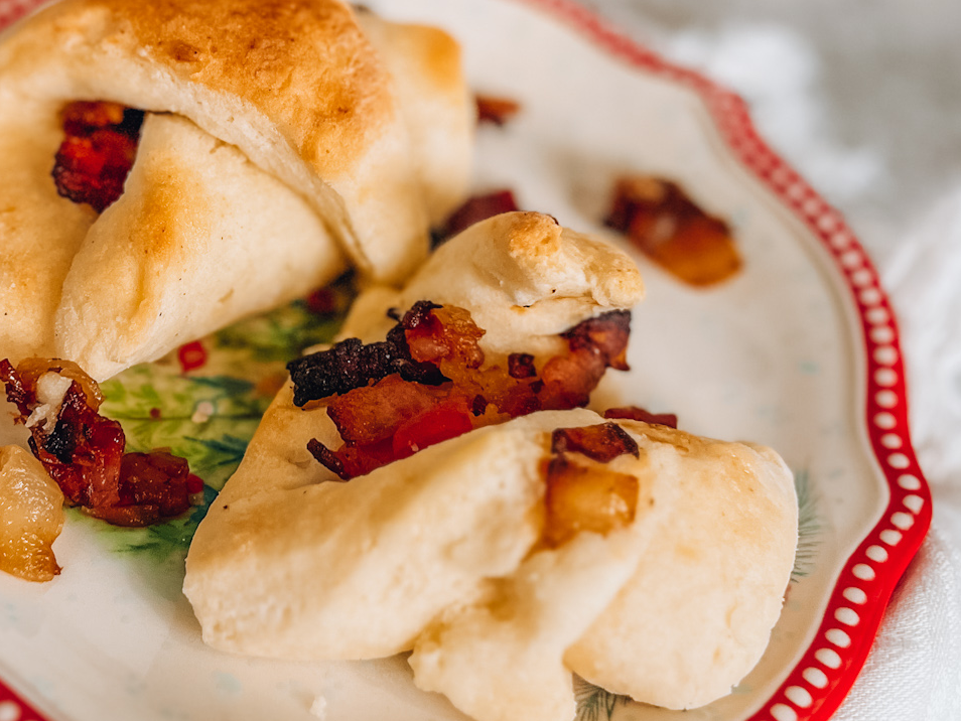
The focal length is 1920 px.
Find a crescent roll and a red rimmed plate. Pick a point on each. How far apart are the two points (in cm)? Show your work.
Crescent roll: at (501, 527), depth ≈ 33.4 cm
Red rimmed plate: at (127, 607), depth ≈ 34.9 cm
Difference in the image plane ≈ 6.9 cm
Depth difference = 34.9 - 33.4 = 1.5 cm
Total distance = √(difference in the image plane² + depth difference²) = √(6.9² + 1.5²) = 7.1 cm
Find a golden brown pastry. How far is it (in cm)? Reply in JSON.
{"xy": [208, 157], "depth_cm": 38.8}
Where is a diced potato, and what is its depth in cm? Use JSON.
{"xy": [15, 512], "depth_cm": 34.7}
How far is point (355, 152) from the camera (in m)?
0.382
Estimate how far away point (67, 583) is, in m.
0.349
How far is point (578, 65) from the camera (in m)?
0.479
